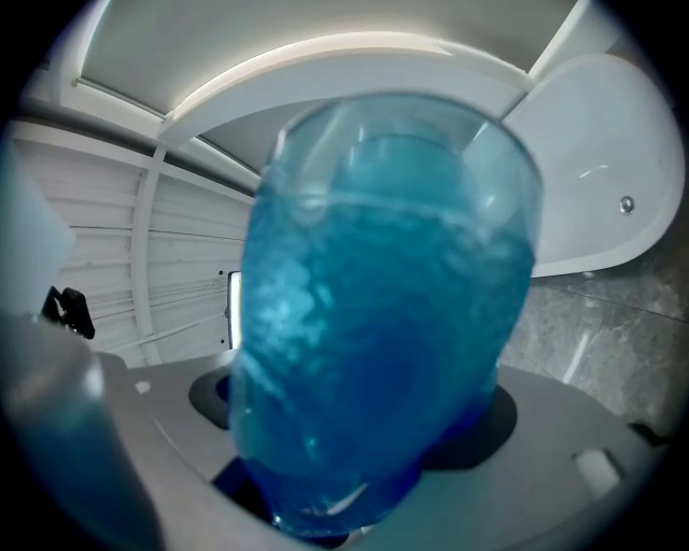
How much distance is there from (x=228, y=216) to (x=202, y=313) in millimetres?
1362

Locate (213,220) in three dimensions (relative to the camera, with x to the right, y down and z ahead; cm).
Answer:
(-170.4, -62.9, 173.4)

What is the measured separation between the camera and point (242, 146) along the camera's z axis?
1138 millimetres

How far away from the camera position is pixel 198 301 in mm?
1639

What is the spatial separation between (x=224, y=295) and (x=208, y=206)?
1.238m

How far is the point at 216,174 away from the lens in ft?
4.834

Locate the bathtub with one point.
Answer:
(614,182)

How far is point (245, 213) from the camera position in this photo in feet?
7.253

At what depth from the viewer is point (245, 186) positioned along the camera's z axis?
1.840 m

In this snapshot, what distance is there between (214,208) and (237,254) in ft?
2.430

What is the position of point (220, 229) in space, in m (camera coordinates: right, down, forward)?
(-1.678, -0.521, 1.849)

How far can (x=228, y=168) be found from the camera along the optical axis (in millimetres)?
1389

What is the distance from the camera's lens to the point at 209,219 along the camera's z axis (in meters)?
1.669

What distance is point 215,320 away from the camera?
1872 mm
